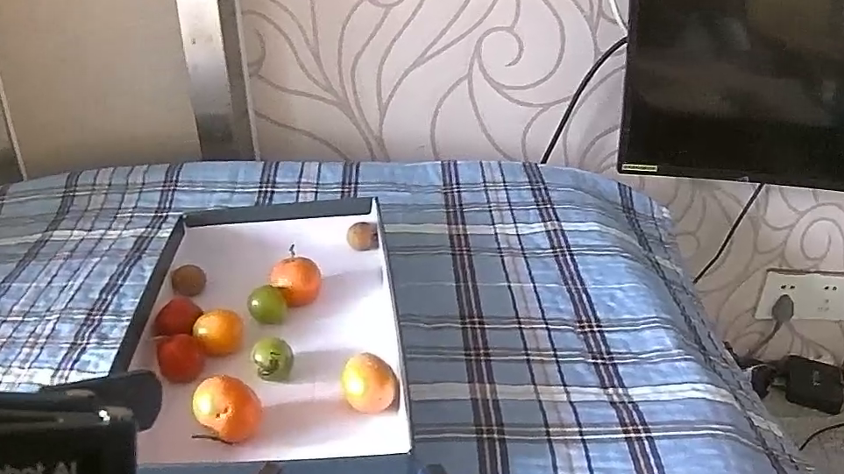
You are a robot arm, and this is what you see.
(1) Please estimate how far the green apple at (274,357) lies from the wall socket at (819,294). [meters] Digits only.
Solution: 0.88
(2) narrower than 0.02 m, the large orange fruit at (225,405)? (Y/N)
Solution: N
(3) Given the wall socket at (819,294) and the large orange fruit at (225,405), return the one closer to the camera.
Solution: large orange fruit
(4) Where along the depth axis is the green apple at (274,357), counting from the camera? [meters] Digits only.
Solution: 0.39
